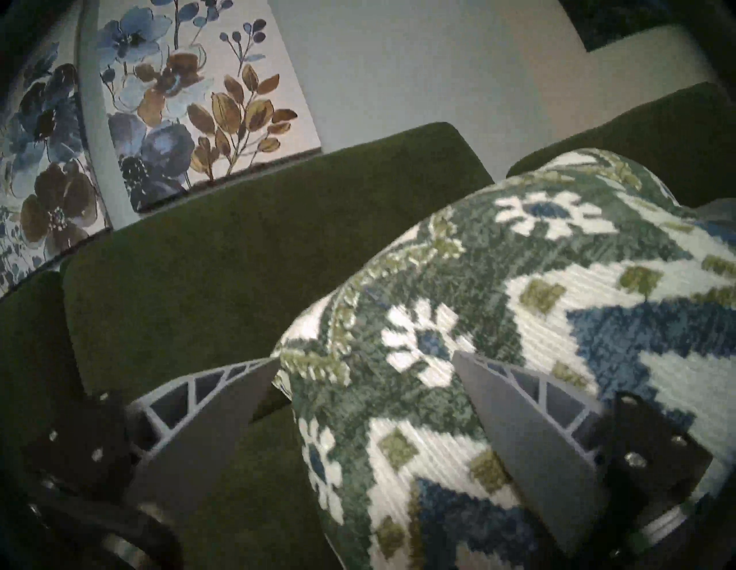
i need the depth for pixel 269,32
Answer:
78cm from the camera.
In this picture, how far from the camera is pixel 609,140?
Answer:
35cm, roughly.
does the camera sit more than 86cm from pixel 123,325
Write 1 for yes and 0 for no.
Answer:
0
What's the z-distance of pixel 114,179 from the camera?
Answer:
71cm or so.
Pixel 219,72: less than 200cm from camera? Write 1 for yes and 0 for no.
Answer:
1
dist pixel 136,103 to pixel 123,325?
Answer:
Looks like 73cm.
